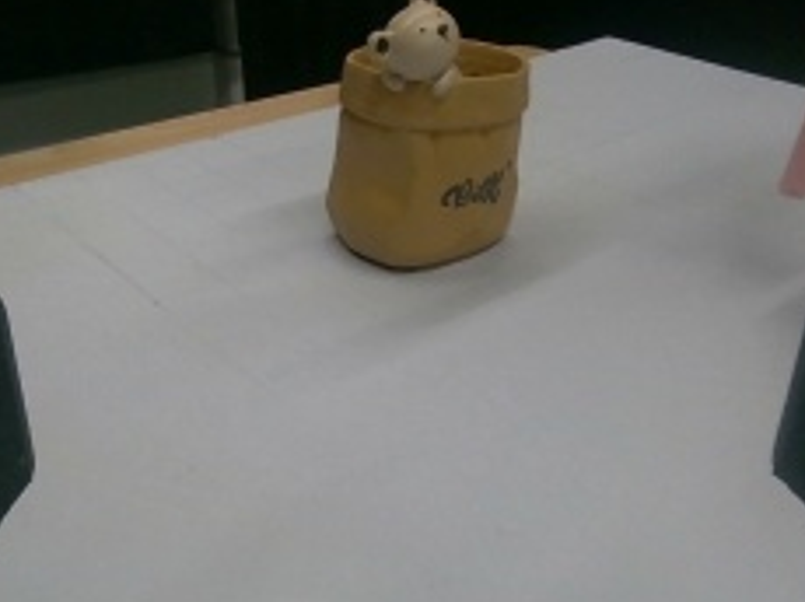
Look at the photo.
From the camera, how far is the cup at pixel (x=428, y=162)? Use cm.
29.6
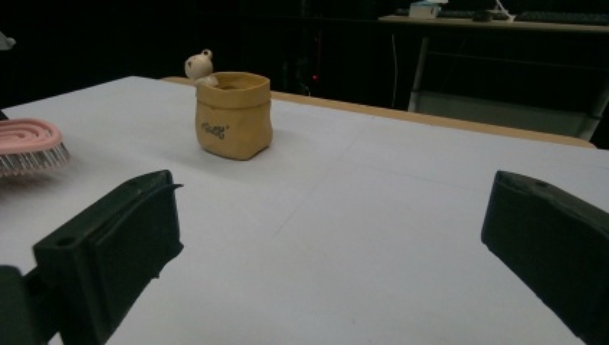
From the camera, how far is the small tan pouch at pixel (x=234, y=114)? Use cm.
30.7
